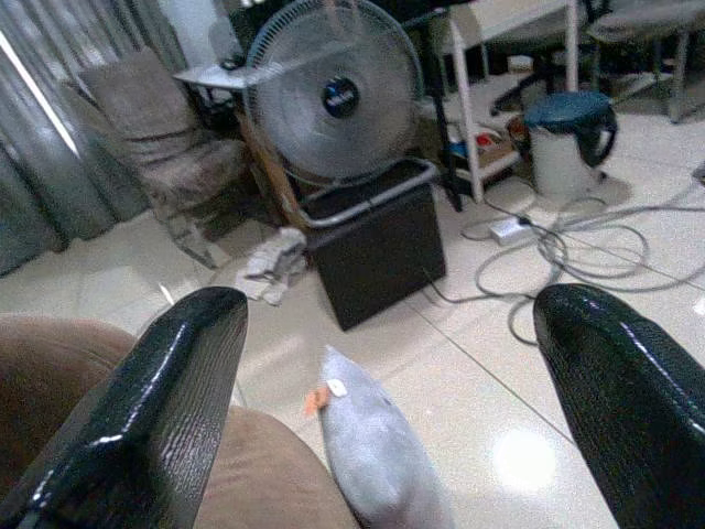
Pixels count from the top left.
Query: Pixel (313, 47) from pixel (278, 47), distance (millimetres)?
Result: About 84 millimetres, straight-line.
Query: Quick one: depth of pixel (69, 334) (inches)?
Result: Roughly 25 inches.
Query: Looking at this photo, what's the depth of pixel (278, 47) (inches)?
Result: It's about 42 inches away.
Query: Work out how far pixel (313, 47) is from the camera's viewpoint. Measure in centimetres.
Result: Looks like 108 centimetres.
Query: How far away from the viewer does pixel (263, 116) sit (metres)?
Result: It's about 1.08 metres away.
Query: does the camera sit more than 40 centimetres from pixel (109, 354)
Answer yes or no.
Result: Yes.
